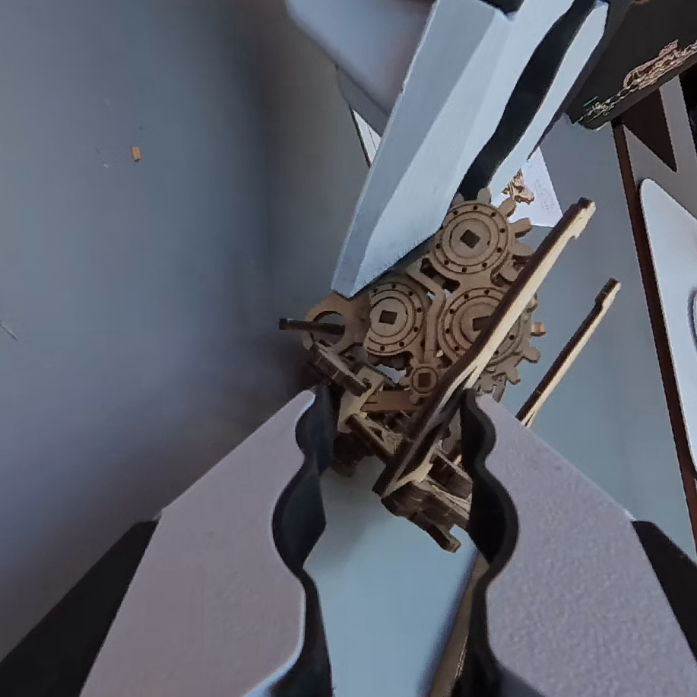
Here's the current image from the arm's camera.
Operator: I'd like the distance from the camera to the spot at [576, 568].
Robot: 79 mm
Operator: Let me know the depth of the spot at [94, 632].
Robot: 74 mm
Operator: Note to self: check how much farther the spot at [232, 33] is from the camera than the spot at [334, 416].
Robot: 75 mm
